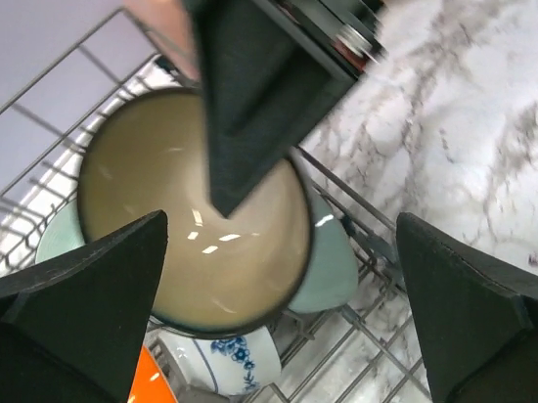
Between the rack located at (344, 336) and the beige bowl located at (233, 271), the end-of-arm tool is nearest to the beige bowl.
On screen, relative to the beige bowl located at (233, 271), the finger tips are higher.
